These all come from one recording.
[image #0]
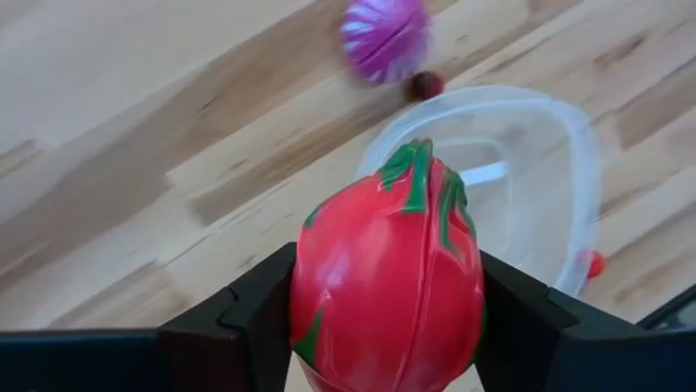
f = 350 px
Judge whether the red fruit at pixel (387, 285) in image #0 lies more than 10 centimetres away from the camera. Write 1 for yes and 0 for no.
0
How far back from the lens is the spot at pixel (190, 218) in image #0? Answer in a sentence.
It's 23.8 centimetres away.
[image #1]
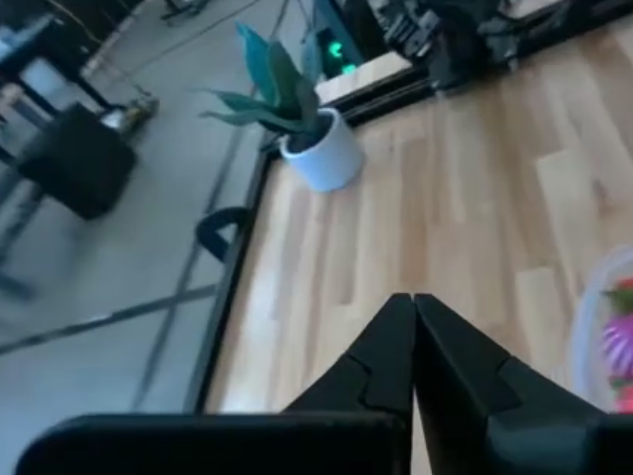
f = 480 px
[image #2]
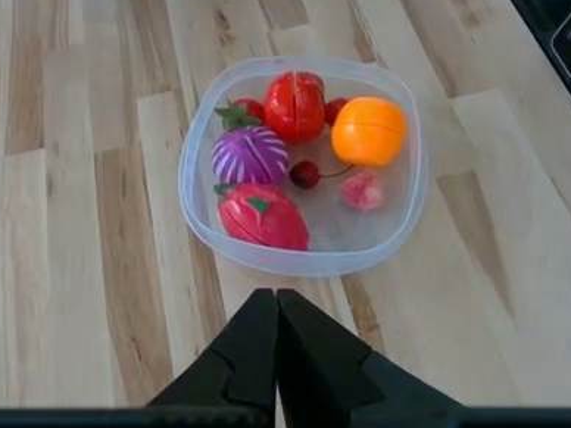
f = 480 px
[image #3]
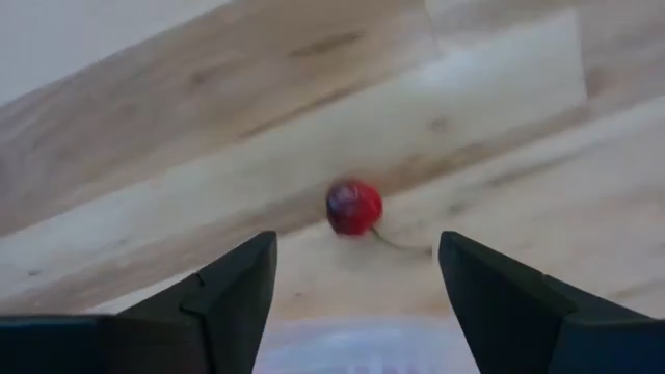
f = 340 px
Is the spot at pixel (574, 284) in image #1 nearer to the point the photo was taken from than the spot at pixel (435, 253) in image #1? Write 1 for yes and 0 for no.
1
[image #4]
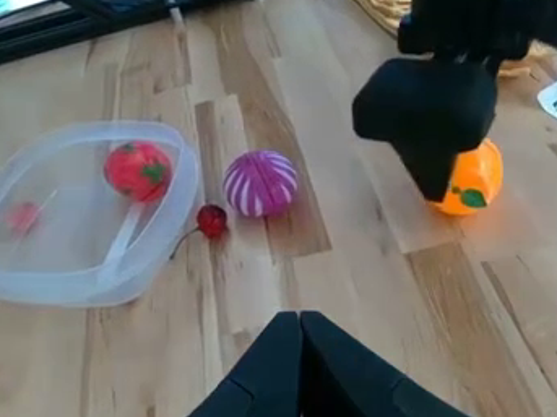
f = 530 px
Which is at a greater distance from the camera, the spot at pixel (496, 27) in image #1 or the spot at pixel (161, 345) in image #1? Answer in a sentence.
That would be the spot at pixel (161, 345) in image #1.
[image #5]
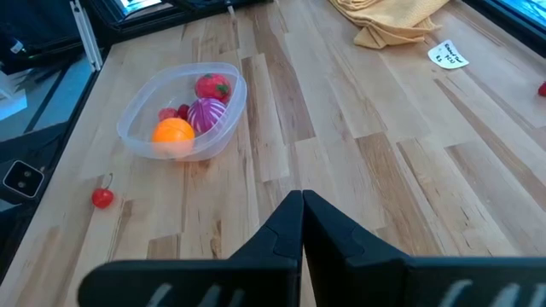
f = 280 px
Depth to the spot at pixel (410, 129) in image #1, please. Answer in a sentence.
That's 67.0 centimetres.
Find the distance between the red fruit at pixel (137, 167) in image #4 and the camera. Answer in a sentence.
The depth is 42.1 centimetres.
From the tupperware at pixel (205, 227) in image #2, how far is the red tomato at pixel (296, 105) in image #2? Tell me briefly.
About 11.4 centimetres apart.
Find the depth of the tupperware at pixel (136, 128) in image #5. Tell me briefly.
Approximately 41.6 centimetres.
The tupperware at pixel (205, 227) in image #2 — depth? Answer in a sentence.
I'd estimate 35.8 centimetres.
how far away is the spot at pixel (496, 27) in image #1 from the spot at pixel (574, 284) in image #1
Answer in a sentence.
It's about 38.7 centimetres.
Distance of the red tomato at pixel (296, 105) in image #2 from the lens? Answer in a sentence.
Its depth is about 36.0 centimetres.
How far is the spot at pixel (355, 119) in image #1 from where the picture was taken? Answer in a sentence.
It's 75.1 centimetres away.
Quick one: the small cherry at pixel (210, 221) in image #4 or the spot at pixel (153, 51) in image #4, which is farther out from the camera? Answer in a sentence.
The spot at pixel (153, 51) in image #4, it's more distant.
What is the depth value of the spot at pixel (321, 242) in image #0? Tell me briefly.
8.1 centimetres.
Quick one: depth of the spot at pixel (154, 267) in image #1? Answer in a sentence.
The camera is 269.8 centimetres from the spot at pixel (154, 267) in image #1.
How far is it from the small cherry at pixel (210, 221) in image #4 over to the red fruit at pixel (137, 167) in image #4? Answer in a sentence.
The distance is about 7.8 centimetres.
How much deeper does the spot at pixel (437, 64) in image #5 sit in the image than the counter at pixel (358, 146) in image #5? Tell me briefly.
Looks like 5.8 centimetres.
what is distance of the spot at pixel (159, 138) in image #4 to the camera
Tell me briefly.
41.9 centimetres or so.
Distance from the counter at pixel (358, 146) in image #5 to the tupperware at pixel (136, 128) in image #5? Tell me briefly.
Just about 32.2 centimetres.
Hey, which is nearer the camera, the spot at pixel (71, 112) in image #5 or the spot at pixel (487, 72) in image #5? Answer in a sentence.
I'd say the spot at pixel (487, 72) in image #5.
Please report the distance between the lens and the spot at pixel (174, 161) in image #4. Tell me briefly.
Around 41.6 centimetres.
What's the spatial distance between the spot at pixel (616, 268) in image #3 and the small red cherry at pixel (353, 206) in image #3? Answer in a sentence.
The distance is about 13.2 centimetres.
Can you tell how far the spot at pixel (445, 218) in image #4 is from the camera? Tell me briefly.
Looks like 38.1 centimetres.
